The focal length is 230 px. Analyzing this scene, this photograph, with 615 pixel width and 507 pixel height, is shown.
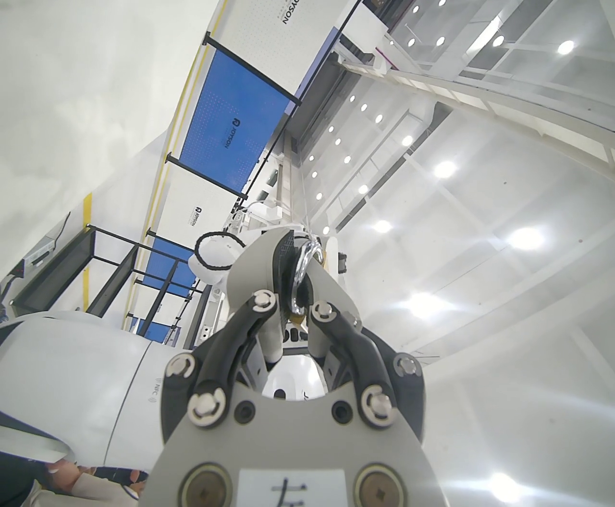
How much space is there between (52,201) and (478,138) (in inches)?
413.96

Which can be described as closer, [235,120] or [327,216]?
[235,120]

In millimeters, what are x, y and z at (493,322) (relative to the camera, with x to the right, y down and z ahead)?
(5439, 1905, 6125)

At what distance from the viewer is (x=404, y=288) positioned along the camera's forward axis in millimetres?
8548

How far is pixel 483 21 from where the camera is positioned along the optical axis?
7029 mm

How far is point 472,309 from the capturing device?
263.71 inches

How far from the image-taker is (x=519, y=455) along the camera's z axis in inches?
181.68

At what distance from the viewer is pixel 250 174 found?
3327mm

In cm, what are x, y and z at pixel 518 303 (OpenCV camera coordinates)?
(583.2, 130.3, 574.6)

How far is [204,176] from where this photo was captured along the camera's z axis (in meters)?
3.38

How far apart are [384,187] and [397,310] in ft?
17.52

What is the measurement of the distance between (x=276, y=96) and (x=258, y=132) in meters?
0.48

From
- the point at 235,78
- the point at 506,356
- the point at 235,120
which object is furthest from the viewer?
the point at 506,356

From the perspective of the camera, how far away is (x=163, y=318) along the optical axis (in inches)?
271.46

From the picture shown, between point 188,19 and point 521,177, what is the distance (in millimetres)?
9222

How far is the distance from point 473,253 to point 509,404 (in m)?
4.21

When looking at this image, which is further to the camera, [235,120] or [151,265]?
[151,265]

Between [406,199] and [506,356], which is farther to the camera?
[406,199]

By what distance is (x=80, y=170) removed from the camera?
10.66 inches

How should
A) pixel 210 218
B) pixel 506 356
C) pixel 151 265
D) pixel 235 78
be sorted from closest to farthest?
pixel 235 78
pixel 210 218
pixel 151 265
pixel 506 356

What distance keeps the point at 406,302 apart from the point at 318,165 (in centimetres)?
795.6

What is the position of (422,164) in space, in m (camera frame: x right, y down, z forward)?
(5.044, -3.663, 9.190)

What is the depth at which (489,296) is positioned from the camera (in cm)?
640.0
